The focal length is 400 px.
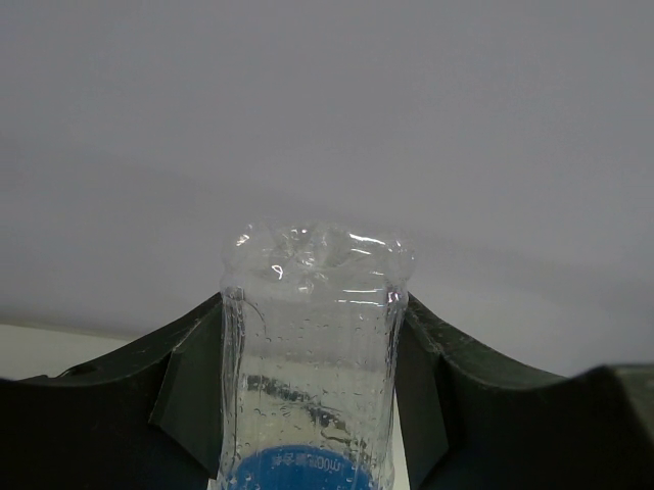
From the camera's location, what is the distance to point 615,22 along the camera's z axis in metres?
0.404

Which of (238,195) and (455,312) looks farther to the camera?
(455,312)

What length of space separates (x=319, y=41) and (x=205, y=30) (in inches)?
4.30

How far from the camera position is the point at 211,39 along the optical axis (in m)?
0.384

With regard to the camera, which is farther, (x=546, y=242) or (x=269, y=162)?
(x=546, y=242)

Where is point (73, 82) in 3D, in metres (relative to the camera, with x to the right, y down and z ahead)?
(-0.256, -0.168, 0.395)

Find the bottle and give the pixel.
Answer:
(311, 357)

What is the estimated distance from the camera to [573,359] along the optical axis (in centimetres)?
75.2

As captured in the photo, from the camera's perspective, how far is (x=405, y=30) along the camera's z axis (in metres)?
0.394

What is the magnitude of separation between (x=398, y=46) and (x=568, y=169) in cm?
27.7

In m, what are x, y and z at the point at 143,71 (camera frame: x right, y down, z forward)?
(-0.186, -0.179, 0.396)

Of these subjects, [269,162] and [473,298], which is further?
[473,298]

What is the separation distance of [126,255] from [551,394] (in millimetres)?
564

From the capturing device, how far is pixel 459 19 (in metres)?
0.392

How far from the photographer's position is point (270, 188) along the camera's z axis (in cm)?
48.6

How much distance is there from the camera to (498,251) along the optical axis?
22.69 inches

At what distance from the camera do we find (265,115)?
434 mm

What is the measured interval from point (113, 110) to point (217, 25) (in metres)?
0.142
